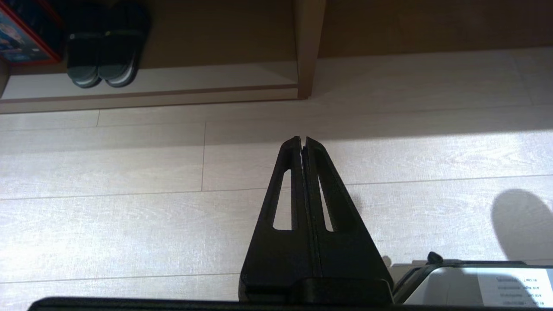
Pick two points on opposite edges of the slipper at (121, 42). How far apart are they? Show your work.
Physical span ~ 10.3 cm
Opposite edges: (103, 38), (142, 48)
Span in the image = sqrt((142 - 103)**2 + (48 - 38)**2) = 40 px
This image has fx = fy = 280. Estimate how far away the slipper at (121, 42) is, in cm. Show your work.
Distance = focal length * physical span / span in the image = 280 * 10.3 / 40 = 72.1 cm
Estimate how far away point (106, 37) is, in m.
0.74
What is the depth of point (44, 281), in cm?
64.8
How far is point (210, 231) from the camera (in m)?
0.68
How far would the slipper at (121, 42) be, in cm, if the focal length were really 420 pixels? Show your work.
Distance = focal length * physical span / span in the image = 420 * 10.3 / 40 = 108.2 cm
